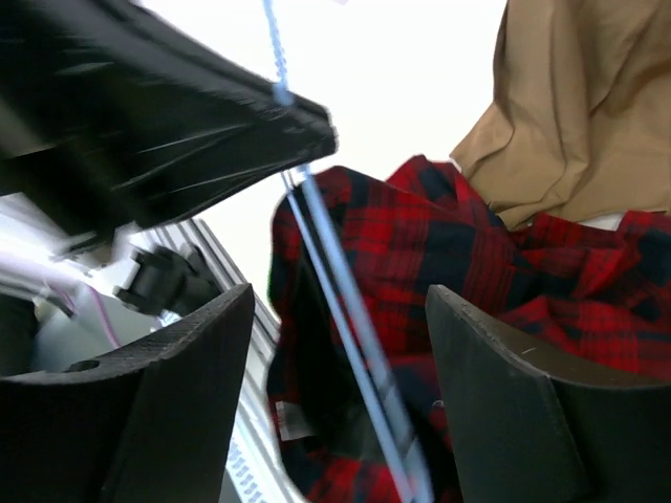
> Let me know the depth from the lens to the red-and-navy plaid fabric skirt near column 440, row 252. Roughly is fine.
approximately 33 cm
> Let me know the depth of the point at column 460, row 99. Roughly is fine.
approximately 54 cm
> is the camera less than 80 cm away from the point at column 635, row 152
yes
